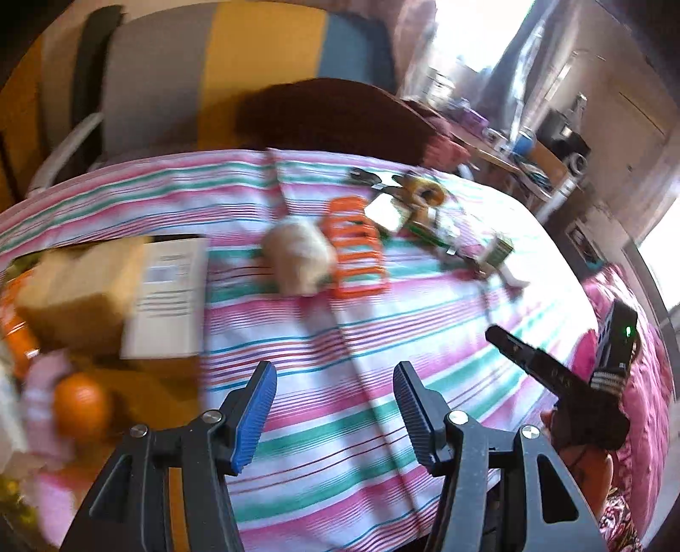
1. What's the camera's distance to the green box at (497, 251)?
31.9 cm
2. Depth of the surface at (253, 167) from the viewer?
34.5 cm
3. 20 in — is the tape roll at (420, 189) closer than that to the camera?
Yes
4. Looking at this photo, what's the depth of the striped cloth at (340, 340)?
22.5 cm
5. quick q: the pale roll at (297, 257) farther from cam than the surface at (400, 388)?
Yes
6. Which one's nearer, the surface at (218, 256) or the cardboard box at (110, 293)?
The cardboard box at (110, 293)
